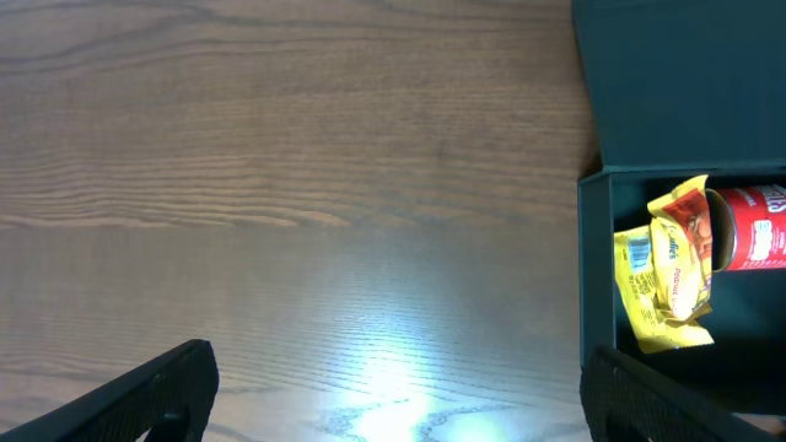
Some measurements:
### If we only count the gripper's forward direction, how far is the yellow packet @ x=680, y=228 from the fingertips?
Around 20 cm forward.

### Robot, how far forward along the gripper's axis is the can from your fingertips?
The can is 20 cm ahead.

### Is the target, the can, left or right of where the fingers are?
Right, judging by the image.

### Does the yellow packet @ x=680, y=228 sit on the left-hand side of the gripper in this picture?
no

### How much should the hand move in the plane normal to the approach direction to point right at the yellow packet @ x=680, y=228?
It's 22 cm right and 7 cm down.

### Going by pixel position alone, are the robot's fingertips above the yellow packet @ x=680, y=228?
No.

